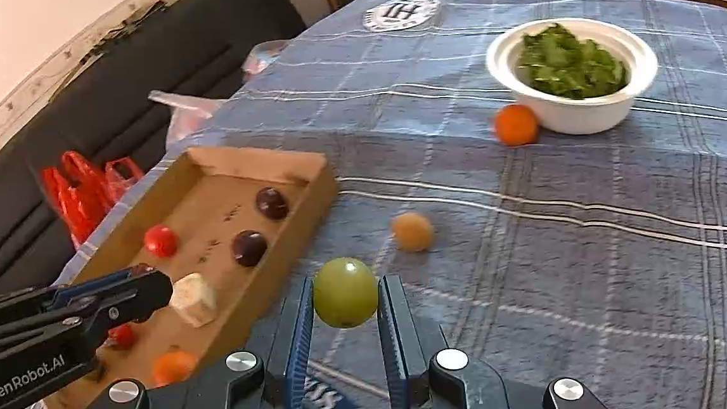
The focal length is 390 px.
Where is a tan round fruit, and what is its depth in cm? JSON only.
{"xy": [414, 231], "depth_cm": 25.1}
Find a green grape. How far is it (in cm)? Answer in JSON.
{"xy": [343, 283], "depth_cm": 11.7}
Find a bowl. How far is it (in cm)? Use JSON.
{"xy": [579, 117], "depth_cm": 24.9}
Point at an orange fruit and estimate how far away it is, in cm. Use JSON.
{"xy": [516, 125], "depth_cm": 27.7}
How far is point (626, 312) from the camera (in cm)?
16.8
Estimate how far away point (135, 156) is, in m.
1.089
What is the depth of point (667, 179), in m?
0.210
